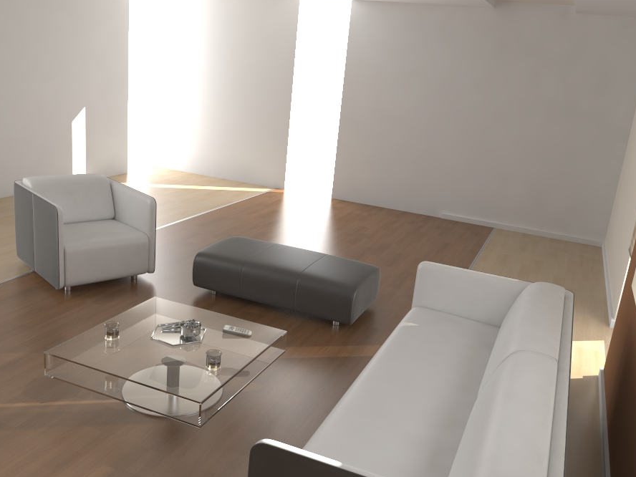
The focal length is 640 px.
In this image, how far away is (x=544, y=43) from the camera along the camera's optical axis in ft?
23.5

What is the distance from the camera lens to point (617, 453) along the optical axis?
292cm

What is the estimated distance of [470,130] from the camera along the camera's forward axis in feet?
25.2

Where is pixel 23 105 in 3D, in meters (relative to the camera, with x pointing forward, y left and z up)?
(6.99, 3.24, 1.47)

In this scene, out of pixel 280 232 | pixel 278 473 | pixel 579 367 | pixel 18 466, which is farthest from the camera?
pixel 280 232

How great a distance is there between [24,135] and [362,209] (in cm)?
404

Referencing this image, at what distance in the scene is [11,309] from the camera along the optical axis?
4.22 m

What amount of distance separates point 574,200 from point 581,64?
1.52 m

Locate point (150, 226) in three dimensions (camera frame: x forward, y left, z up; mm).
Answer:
(4845, 1278, 90)

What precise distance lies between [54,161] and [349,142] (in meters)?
3.64

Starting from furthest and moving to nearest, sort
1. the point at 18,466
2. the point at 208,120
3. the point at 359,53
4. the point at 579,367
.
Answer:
the point at 208,120 → the point at 359,53 → the point at 579,367 → the point at 18,466

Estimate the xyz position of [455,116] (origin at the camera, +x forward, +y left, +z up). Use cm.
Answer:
(770, -166, 148)

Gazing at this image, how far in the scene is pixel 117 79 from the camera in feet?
27.3

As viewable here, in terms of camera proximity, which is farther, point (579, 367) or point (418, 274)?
point (579, 367)

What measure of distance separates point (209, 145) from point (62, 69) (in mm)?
2284

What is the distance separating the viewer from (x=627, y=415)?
9.40 ft

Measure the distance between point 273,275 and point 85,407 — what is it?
1.67 m

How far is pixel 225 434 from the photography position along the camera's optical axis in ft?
10.1

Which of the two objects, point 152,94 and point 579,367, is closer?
point 579,367

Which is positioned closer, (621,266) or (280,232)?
(621,266)

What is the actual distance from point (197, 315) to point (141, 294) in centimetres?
118

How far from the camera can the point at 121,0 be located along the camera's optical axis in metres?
8.11

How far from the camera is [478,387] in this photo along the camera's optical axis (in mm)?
3035
